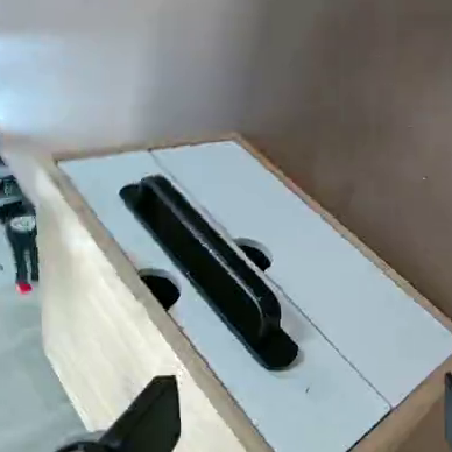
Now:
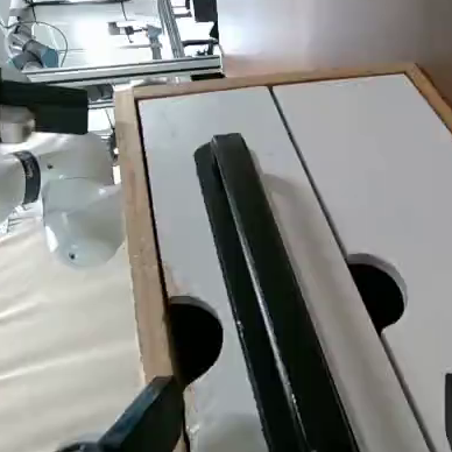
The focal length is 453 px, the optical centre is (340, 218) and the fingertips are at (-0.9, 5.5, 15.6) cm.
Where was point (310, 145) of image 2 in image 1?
[190, 184]
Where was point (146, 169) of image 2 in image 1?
[86, 204]
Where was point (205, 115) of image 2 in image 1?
[112, 170]
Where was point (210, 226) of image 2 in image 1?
[147, 231]
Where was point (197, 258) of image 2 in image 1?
[146, 249]
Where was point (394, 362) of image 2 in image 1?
[275, 283]
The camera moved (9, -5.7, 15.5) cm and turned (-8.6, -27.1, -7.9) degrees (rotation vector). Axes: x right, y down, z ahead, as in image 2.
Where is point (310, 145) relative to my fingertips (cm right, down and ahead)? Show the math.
Same point in image 1: (190, 184)
Lens distortion: small
Without the rotation = (190, 184) rotated by (8.6, 27.1, 7.9) degrees = (420, 111)
Shift in x = 420 - 310 = 110 px
Pixels from centre = 420 - 340 = 80 px
Depth = (focal length × move right - pixels from centre × move ahead) / shift = (453 × 9 - 80 × 15.5) / 110 = (4077 - 1240) / 110 = 2837 / 110 = 25.8 cm
Right of the camera = (x - centre x) × depth / focal length = (310 - 340) × 25.8 / 453 = -1.7 cm
Down from the camera = (y - centre y) × depth / focal length = (145 - 218) × 25.8 / 453 = -4.2 cm
Offset = (right, down, depth) - fingertips = (-1.7, -4.2, 25.8) - (-0.9, 5.5, 15.6) = (-0.8, -9.7, 10.2) cm
Would the fingertips close on that exact spot? no
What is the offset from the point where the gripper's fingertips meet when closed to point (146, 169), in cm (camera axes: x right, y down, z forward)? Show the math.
Same point in image 1: (86, 204)
Lens distortion: small
Without the rotation = (86, 204) rotated by (8.6, 27.1, 7.9) degrees = (328, 123)
Shift in x = 328 - 146 = 182 px
Pixels from centre = 328 - 340 = -12 px
Depth = (focal length × move right - pixels from centre × move ahead) / shift = (453 × 9 - (-12) × 15.5) / 182 = (4077 - (-186)) / 182 = 4263 / 182 = 23.4 cm
Right of the camera = (x - centre x) × depth / focal length = (146 - 340) × 23.4 / 453 = -10.0 cm
Down from the camera = (y - centre y) × depth / focal length = (169 - 218) × 23.4 / 453 = -2.5 cm
Offset = (right, down, depth) - fingertips = (-10.0, -2.5, 23.4) - (-0.9, 5.5, 15.6) = (-9.1, -8.0, 7.8) cm
Would the fingertips close on that exact spot? no
